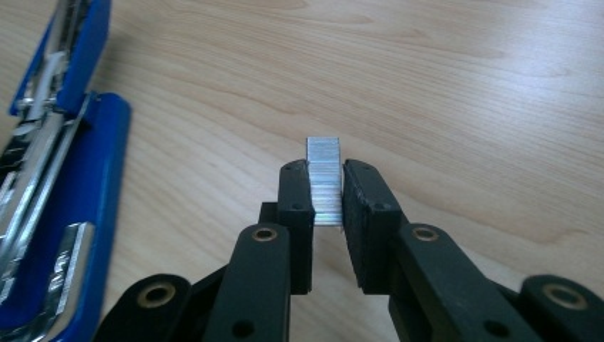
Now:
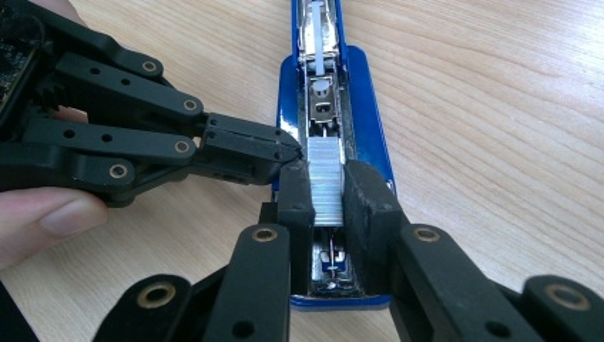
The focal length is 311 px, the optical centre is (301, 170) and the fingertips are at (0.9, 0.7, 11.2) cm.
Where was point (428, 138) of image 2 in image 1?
[165, 178]
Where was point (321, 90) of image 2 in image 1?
[16, 135]
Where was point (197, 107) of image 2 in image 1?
out of view
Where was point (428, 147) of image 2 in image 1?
[161, 185]
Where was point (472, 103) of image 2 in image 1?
[214, 140]
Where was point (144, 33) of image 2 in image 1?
out of view
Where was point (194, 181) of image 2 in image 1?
out of view
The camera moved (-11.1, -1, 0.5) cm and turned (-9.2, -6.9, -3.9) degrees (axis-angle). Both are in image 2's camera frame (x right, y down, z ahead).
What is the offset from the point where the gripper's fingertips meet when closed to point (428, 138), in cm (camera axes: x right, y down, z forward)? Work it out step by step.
Match in image 1: (165, 178)
Lens distortion: small
Without the rotation = (165, 178) rotated by (9.2, 6.9, 3.9) degrees = (208, 121)
Disparity in x = 208 − 428 = -220 px
Pixels from centre = 208 − 301 = -93 px
Depth = (focal length × move right − pixels from centre × move ahead) ÷ disparity = (311 × (-11.1) − (-93) × 0.5) ÷ (-220) = (-3452.1 − (-46.5)) ÷ (-220) = -3405.6 ÷ (-220) = 15.5 cm
Right of the camera = (x − centre x) × depth ÷ focal length = (428 − 301) × 15.5 ÷ 311 = 6.3 cm
Down from the camera = (y − centre y) × depth ÷ focal length = (138 − 170) × 15.5 ÷ 311 = -1.6 cm
Offset = (right, down, depth) − fingertips = (6.3, -1.6, 15.5) − (0.9, 0.7, 11.2) = (5.4, -2.3, 4.3) cm
Between the fingers? no
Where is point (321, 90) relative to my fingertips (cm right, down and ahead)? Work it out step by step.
Match in image 1: (16, 135)
Lens distortion: small
Without the rotation = (16, 135) rotated by (9.2, 6.9, 3.9) degrees = (75, 72)
Disparity in x = 75 − 321 = -246 px
Pixels from centre = 75 − 301 = -226 px
Depth = (focal length × move right − pixels from centre × move ahead) ÷ disparity = (311 × (-11.1) − (-226) × 0.5) ÷ (-246) = (-3452.1 − (-113)) ÷ (-246) = -3339.1 ÷ (-246) = 13.6 cm
Right of the camera = (x − centre x) × depth ÷ focal length = (321 − 301) × 13.6 ÷ 311 = 0.9 cm
Down from the camera = (y − centre y) × depth ÷ focal length = (90 − 170) × 13.6 ÷ 311 = -3.5 cm
Offset = (right, down, depth) − fingertips = (0.9, -3.5, 13.6) − (0.9, 0.7, 11.2) = (0.0, -4.2, 2.4) cm
Between the fingers? no
